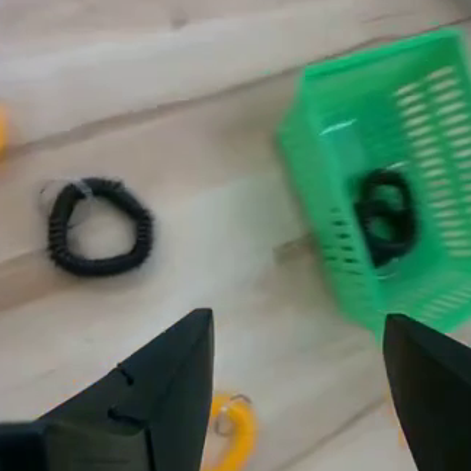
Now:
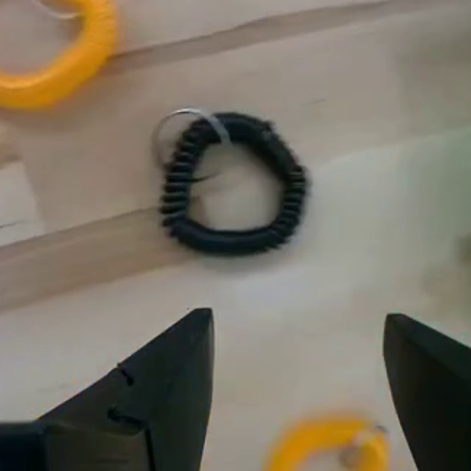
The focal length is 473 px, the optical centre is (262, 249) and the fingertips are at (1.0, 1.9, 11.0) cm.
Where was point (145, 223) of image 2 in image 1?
[38, 259]
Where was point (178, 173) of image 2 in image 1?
[57, 219]
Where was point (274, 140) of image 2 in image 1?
[123, 192]
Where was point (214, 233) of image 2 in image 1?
[91, 261]
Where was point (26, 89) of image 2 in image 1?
out of view
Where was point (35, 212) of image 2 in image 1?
out of view
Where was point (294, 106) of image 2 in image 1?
[136, 170]
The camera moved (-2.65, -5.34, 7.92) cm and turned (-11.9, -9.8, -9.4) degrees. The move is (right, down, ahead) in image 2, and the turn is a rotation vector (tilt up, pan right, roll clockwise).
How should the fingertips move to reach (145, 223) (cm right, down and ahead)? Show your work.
Match in image 1: (38, 259)
Lens distortion: small
With the camera's turn undone = (38, 259) rotated by (11.9, 9.8, 9.4) degrees = (135, 133)
Parallax in y = 133 - 223 = -90 px
Pixels from centre = 133 - 249 = -116 px
Depth = (focal length * move down - pixels from centre * move ahead) / parallax = (473 * (-5.34) - (-116) * 7.92) / (-90) = (-2525.82 - (-918.72)) / (-90) = -1607.1 / (-90) = 17.9 cm
Right of the camera = (x - centre x) * depth / focal length = (145 - 262) * 17.9 / 473 = -4.4 cm
Down from the camera = (y - centre y) * depth / focal length = (223 - 249) * 17.9 / 473 = -1.0 cm
Offset = (right, down, depth) - fingertips = (-4.4, -1.0, 17.9) - (1.0, 1.9, 11.0) = (-5.4, -2.9, 6.9) cm
Between the fingers? no
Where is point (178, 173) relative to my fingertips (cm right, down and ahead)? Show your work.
Match in image 1: (57, 219)
Lens distortion: small
With the camera's turn undone = (57, 219) rotated by (11.9, 9.8, 9.4) degrees = (156, 96)
Parallax in y = 96 - 173 = -77 px
Pixels from centre = 96 - 249 = -153 px
Depth = (focal length * move down - pixels from centre * move ahead) / parallax = (473 * (-5.34) - (-153) * 7.92) / (-77) = (-2525.82 - (-1211.76)) / (-77) = -1314.06 / (-77) = 17.1 cm
Right of the camera = (x - centre x) * depth / focal length = (178 - 262) * 17.1 / 473 = -3.0 cm
Down from the camera = (y - centre y) * depth / focal length = (173 - 249) * 17.1 / 473 = -2.7 cm
Offset = (right, down, depth) - fingertips = (-3.0, -2.7, 17.1) - (1.0, 1.9, 11.0) = (-4.0, -4.6, 6.1) cm
Between the fingers? no
